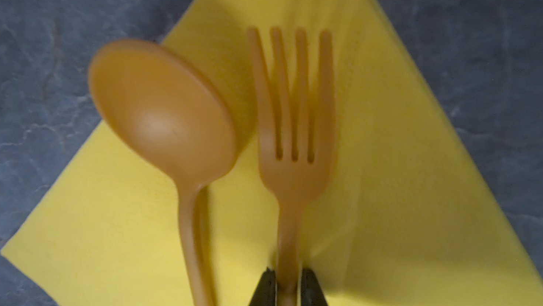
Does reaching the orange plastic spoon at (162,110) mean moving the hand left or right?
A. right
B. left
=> B. left
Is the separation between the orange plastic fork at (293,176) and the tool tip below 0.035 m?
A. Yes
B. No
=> B. No
